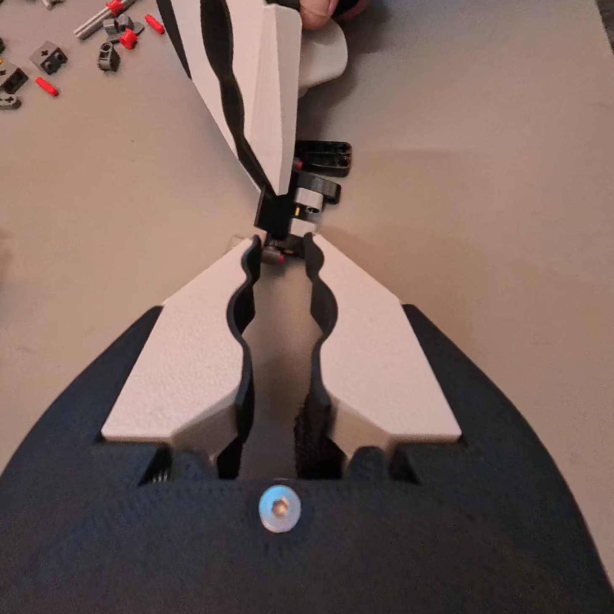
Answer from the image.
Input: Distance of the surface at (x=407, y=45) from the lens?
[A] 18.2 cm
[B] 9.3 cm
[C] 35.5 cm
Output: A
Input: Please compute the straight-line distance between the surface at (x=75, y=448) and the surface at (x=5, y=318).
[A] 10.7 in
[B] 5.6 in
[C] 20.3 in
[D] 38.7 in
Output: B
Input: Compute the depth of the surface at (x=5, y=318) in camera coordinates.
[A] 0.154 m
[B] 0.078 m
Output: A
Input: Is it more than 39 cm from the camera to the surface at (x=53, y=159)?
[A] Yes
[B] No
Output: B
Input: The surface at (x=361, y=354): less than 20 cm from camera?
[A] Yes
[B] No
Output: A
